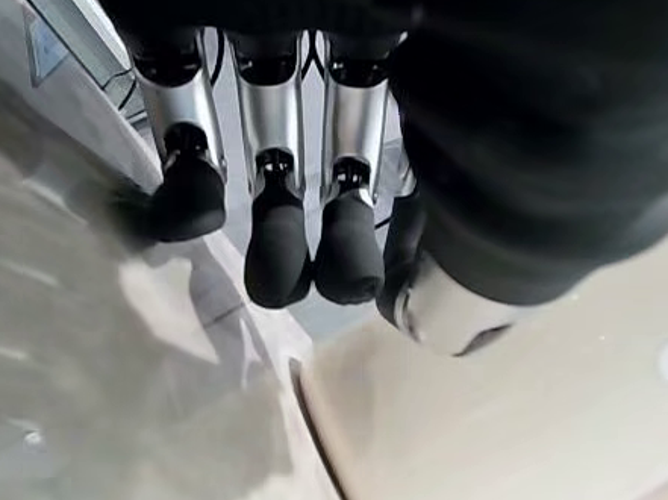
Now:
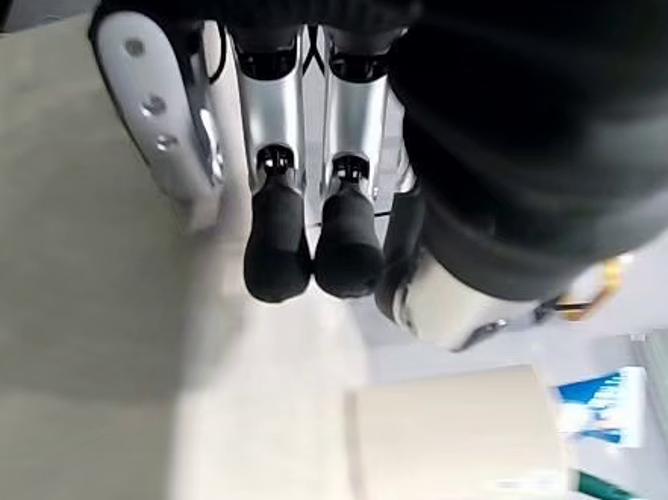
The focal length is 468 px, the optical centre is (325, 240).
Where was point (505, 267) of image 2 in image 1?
on the gripper
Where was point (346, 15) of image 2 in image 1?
on the gripper
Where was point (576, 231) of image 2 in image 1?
on the gripper
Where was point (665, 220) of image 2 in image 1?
on the gripper
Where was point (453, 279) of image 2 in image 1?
on the gripper
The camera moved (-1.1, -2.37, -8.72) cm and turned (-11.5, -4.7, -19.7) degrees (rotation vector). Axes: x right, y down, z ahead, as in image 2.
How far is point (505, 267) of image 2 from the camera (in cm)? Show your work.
Same point in image 1: it moves with the camera, so can't triangulate
Depth by eye ≈ 8.0 cm
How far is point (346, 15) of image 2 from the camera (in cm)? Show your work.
Same point in image 1: it moves with the camera, so can't triangulate
Depth by eye ≈ 6.7 cm
